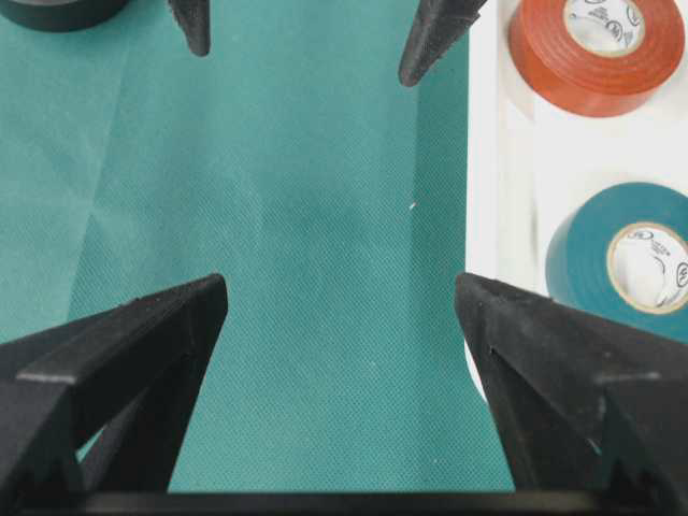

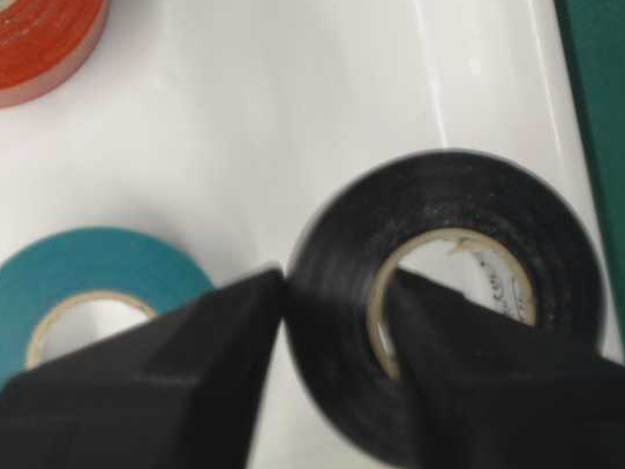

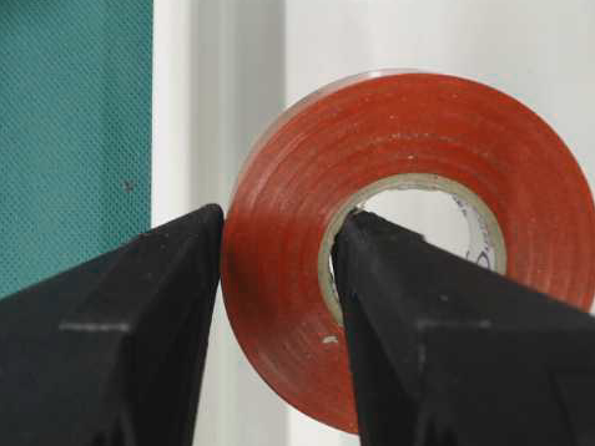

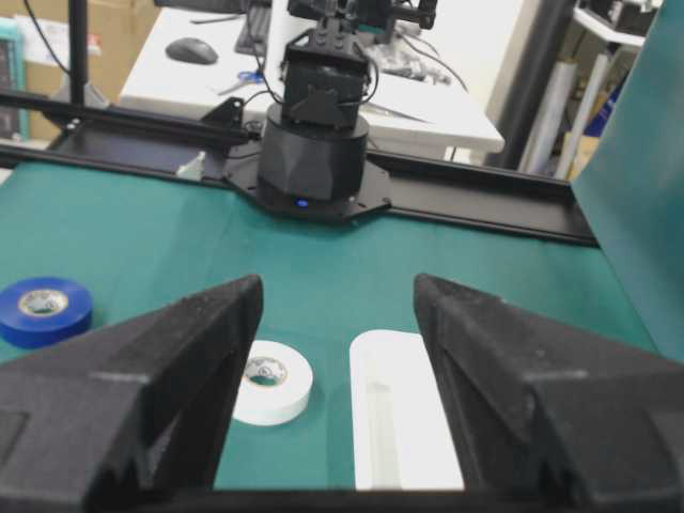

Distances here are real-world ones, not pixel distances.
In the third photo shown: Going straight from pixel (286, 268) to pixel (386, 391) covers 35 mm.
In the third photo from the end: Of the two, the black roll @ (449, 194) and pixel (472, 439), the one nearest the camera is pixel (472, 439).
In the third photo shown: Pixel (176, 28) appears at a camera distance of 185 mm.
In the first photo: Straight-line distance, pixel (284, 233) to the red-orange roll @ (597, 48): 168 mm.
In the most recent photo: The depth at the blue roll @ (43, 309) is 556 mm.
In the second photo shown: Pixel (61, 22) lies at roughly 198 mm from the camera.
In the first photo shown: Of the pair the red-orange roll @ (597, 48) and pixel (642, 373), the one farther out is the red-orange roll @ (597, 48).
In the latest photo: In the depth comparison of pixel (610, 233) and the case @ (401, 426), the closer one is the case @ (401, 426).
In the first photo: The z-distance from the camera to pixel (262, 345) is 267 mm.
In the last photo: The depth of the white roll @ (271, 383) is 552 mm.
